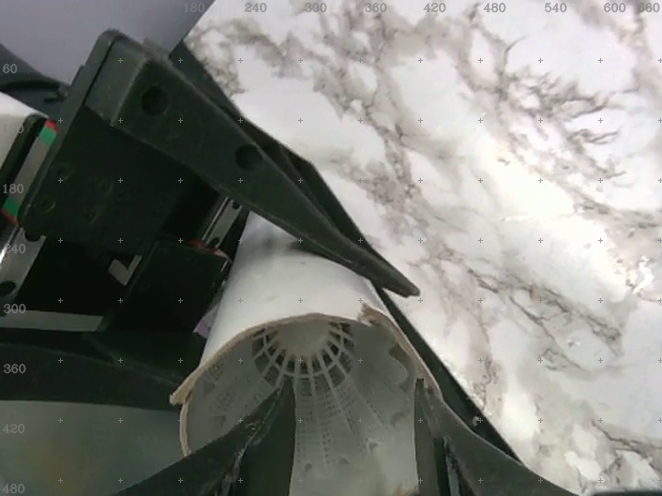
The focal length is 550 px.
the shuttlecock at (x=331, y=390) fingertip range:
3.3 cm
